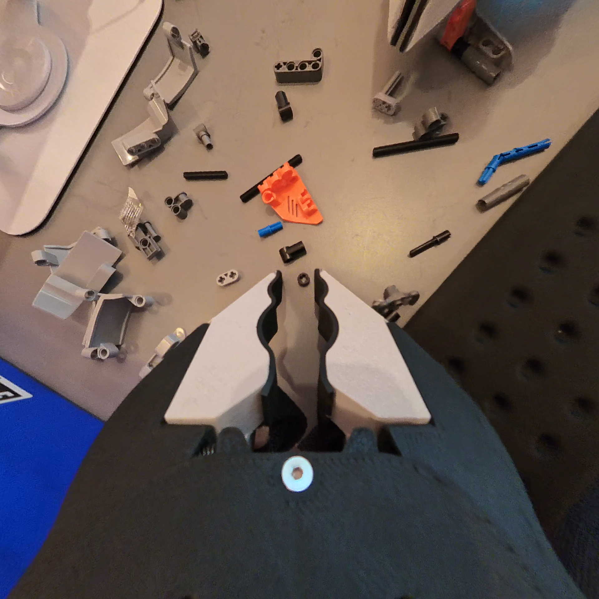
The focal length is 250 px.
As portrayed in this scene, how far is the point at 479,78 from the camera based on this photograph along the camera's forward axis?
0.483 feet

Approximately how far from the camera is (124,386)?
169mm

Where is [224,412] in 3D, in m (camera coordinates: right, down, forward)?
(-0.019, 0.029, 0.064)

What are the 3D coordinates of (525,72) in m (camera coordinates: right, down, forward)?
(0.129, -0.129, 0.143)

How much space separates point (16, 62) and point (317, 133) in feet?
0.81

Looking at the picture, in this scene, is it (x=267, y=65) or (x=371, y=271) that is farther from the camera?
(x=267, y=65)

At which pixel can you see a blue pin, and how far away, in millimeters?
(270,229), 156 millimeters

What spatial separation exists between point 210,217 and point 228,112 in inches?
2.97

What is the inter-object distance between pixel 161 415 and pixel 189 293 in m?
0.12

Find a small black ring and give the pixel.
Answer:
[304,279]

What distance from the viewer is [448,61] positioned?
15.2 centimetres

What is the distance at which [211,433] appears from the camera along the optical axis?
62 mm

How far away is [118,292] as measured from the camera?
0.579 ft

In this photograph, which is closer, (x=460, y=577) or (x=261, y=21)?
(x=460, y=577)

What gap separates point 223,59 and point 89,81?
0.358 feet

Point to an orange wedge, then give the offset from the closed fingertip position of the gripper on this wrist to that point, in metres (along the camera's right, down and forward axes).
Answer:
[291,201], offset (-0.005, -0.047, 0.008)

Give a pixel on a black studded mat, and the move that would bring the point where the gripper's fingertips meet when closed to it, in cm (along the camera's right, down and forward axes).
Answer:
(518, 324), offset (10.1, 2.7, -3.6)

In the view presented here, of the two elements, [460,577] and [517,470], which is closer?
[460,577]

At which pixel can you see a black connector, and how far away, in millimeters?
(292, 251), 152 millimeters

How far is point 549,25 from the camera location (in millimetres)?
143

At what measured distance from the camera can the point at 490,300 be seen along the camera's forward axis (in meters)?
0.12

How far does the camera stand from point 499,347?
0.382 ft
